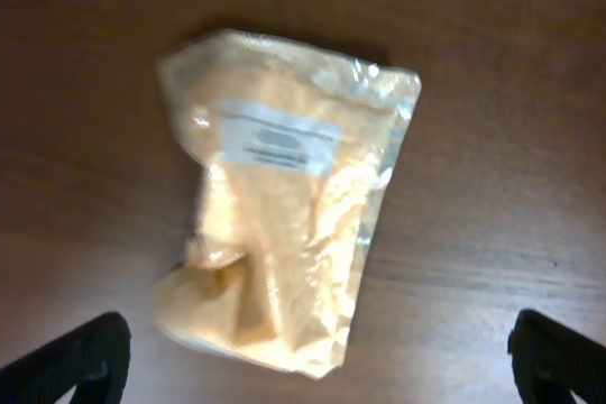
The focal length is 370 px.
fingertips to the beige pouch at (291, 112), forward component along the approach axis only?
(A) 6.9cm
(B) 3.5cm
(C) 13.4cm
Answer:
C
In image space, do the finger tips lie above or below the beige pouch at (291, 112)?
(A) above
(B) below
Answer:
B
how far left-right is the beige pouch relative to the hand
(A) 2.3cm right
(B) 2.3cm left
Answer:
B
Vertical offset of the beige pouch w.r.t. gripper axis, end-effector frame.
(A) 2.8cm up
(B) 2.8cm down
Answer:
A
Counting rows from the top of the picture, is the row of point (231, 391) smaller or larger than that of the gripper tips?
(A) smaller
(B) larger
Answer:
B
